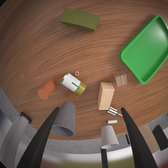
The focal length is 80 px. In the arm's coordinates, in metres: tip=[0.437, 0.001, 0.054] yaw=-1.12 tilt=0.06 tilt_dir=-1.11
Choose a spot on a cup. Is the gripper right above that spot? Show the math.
Cup: at (65, 120)
Going straight down, the gripper lands at: (89, 76)
Offset right in the picture: about -0.066 m
Offset up in the picture: about -0.080 m
Picture right, in the arm's axes = (cos(yaw), sin(yaw)) = (cos(-1.12), sin(-1.12)) = (0.436, -0.900)
Picture up, in the arm's axes = (-sin(yaw), cos(yaw)) = (0.900, 0.436)
Move = offset right * picture right + offset up * picture up = -0.066 * (0.436, -0.900) + (-0.080) * (0.900, 0.436) = (-0.101, 0.025) m
Target = tip + move = (0.437, 0.001) + (-0.101, 0.025) = (0.336, 0.026) m
Length of the move = sqrt((-0.101)^2 + 0.025^2) = 0.104 m
Lined up (within 0.02 m)? 0.104 >= 0.02, so no
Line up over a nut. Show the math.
Nut: at (76, 74)
Going straight down, the gripper lands at: (89, 76)
Offset right in the picture: about -0.035 m
Offset up in the picture: about 0.009 m
Picture right, in the arm's axes = (cos(yaw), sin(yaw)) = (cos(-1.12), sin(-1.12)) = (0.436, -0.900)
Picture up, in the arm's axes = (-sin(yaw), cos(yaw)) = (0.900, 0.436)
Move = offset right * picture right + offset up * picture up = -0.035 * (0.436, -0.900) + 0.009 * (0.900, 0.436) = (-0.007, 0.035) m
Target = tip + move = (0.437, 0.001) + (-0.007, 0.035) = (0.430, 0.036) m
Length of the move = sqrt((-0.007)^2 + 0.035^2) = 0.036 m
Lined up before the move (within 0.02 m)? 0.036 >= 0.02, so no
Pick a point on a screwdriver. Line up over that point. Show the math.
Screwdriver: at (113, 111)
Going straight down, the gripper lands at: (89, 76)
Offset right in the picture: about 0.076 m
Offset up in the picture: about -0.123 m
Picture right, in the arm's axes = (cos(yaw), sin(yaw)) = (cos(-1.12), sin(-1.12)) = (0.436, -0.900)
Picture up, in the arm's axes = (-sin(yaw), cos(yaw)) = (0.900, 0.436)
Move = offset right * picture right + offset up * picture up = 0.076 * (0.436, -0.900) + (-0.123) * (0.900, 0.436) = (-0.078, -0.122) m
Target = tip + move = (0.437, 0.001) + (-0.078, -0.122) = (0.359, -0.121) m
Length of the move = sqrt((-0.078)^2 + (-0.122)^2) = 0.145 m
Lined up before the move (within 0.02 m)? 0.145 >= 0.02, so no
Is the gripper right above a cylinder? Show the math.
Cylinder: at (47, 89)
Going straight down, the gripper lands at: (89, 76)
Offset right in the picture: about -0.107 m
Offset up in the picture: about -0.007 m
Picture right, in the arm's axes = (cos(yaw), sin(yaw)) = (cos(-1.12), sin(-1.12)) = (0.436, -0.900)
Picture up, in the arm's axes = (-sin(yaw), cos(yaw)) = (0.900, 0.436)
Move = offset right * picture right + offset up * picture up = -0.107 * (0.436, -0.900) + (-0.007) * (0.900, 0.436) = (-0.053, 0.093) m
Target = tip + move = (0.437, 0.001) + (-0.053, 0.093) = (0.384, 0.094) m
Length of the move = sqrt((-0.053)^2 + 0.093^2) = 0.107 m
Lined up (within 0.02 m)? 0.107 >= 0.02, so no
